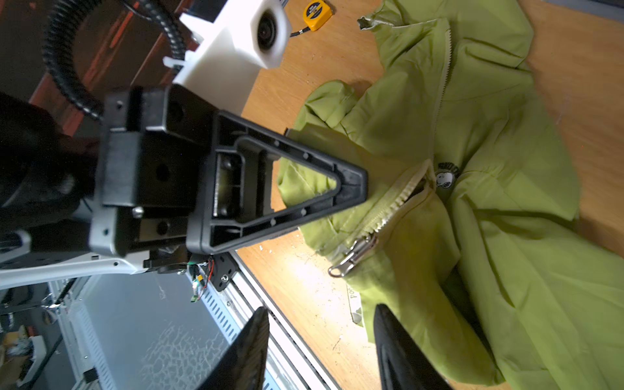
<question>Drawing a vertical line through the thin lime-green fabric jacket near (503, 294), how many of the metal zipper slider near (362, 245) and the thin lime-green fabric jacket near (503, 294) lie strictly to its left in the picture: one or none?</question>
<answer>one</answer>
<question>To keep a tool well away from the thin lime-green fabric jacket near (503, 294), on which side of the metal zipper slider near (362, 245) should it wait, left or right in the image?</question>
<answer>left</answer>
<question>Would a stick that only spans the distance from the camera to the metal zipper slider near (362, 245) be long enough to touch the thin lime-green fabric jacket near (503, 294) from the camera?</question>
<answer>no</answer>
